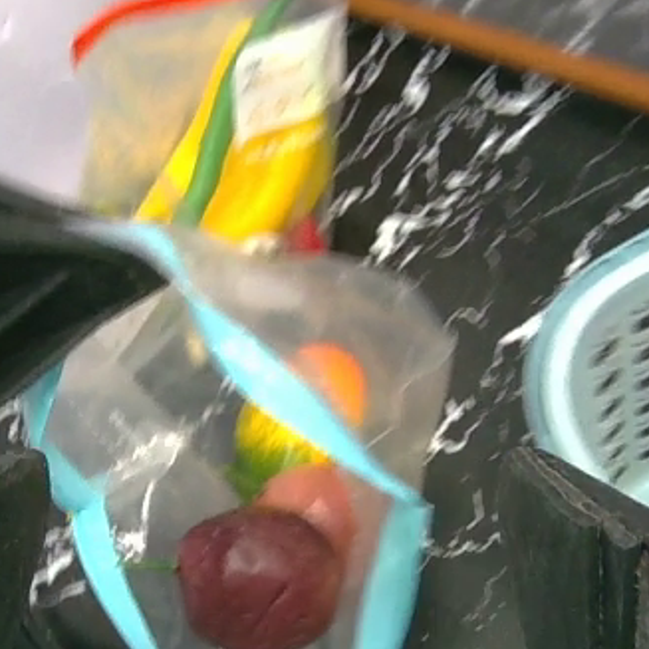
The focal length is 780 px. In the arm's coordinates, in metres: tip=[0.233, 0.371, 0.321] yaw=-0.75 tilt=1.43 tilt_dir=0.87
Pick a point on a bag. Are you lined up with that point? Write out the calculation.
Bag: pixel (296, 376)
Spot straight below the gripper: (405, 602)
Gap right in the image ~ -0.012 m
Gap up in the image ~ 0.047 m
Image right, in the arm's axes = (cos(yaw), sin(yaw)) = (cos(-0.75), sin(-0.75)) = (0.732, -0.682)
Image up, in the arm's axes = (-sin(yaw), cos(yaw)) = (0.682, 0.732)
Move = gap right * image right + gap up * image up = -0.012 * (0.732, -0.682) + 0.047 * (0.682, 0.732) = (0.023, 0.043) m
New position = tip + move = (0.233, 0.371) + (0.023, 0.043) = (0.256, 0.414) m
Length of the move = sqrt(0.023**2 + 0.043**2) = 0.049 m
Lined up (within 0.02 m)? 0.049 >= 0.02, so no
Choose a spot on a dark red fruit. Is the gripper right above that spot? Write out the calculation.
Dark red fruit: pixel (260, 574)
Spot straight below the gripper: (405, 602)
Gap right in the image ~ -0.052 m
Gap up in the image ~ 0.018 m
Image right, in the arm's axes = (cos(yaw), sin(yaw)) = (cos(-0.75), sin(-0.75)) = (0.732, -0.682)
Image up, in the arm's axes = (-sin(yaw), cos(yaw)) = (0.682, 0.732)
Move = gap right * image right + gap up * image up = -0.052 * (0.732, -0.682) + 0.018 * (0.682, 0.732) = (-0.026, 0.049) m
New position = tip + move = (0.233, 0.371) + (-0.026, 0.049) = (0.207, 0.420) m
Length of the move = sqrt((-0.026)**2 + 0.049**2) = 0.055 m
Lined up (within 0.02 m)? 0.055 >= 0.02, so no
